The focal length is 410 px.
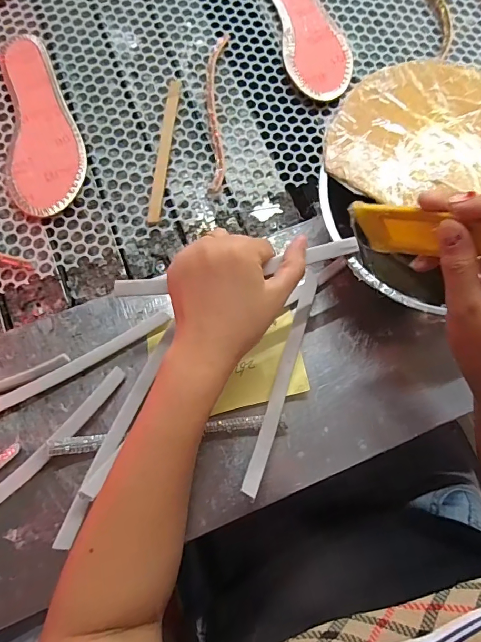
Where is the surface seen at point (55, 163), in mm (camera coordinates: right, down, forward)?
(-201, -171, 451)

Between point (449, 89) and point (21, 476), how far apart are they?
527 millimetres

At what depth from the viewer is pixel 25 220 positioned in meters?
0.447

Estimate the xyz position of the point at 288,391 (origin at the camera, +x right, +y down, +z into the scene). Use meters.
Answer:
(0.043, 0.063, 0.366)

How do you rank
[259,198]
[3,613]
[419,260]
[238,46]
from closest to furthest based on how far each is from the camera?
[419,260]
[3,613]
[259,198]
[238,46]

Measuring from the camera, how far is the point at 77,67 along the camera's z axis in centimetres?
49.4

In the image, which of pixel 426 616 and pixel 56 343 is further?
pixel 56 343

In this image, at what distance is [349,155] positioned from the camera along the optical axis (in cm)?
36.7

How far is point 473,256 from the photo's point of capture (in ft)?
0.785

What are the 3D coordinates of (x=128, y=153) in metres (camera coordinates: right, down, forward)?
(-0.127, -0.189, 0.468)

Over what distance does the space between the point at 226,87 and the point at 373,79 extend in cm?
18.6

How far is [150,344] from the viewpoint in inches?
15.25

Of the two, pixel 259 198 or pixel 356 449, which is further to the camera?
pixel 259 198

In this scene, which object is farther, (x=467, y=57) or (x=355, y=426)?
(x=467, y=57)

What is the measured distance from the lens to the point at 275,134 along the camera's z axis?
48.0 centimetres

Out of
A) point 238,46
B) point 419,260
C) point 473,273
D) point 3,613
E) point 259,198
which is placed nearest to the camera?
point 473,273

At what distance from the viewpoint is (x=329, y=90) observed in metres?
0.481

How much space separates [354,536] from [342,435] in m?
0.172

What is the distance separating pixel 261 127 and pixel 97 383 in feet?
1.123

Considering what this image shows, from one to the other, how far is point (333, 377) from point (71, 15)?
21.00 inches

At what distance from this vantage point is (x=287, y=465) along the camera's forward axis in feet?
1.183

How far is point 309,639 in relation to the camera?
0.231 m

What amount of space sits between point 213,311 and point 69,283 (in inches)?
8.86
